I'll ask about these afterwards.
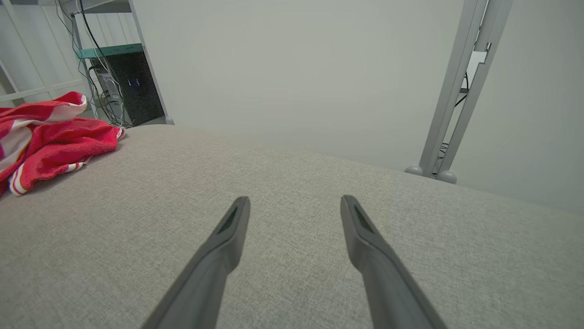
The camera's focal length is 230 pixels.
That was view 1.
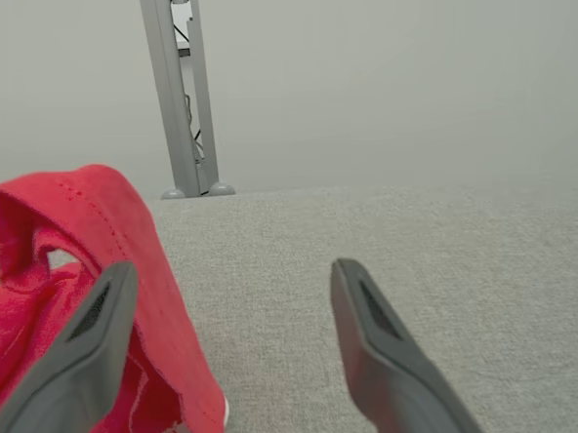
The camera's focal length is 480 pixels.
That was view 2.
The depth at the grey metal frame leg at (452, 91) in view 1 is 17.4 inches.
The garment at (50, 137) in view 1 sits 11.9 inches from the camera.
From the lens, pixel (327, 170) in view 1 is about 11.4 inches away.
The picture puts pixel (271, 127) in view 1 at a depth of 27.7 inches.
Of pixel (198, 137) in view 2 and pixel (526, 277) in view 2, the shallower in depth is pixel (526, 277) in view 2.
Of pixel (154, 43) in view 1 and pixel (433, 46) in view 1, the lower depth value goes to pixel (433, 46) in view 1.
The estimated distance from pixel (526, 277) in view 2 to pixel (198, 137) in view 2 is 19.2 inches.
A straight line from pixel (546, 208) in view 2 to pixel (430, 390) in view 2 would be 13.3 inches long.
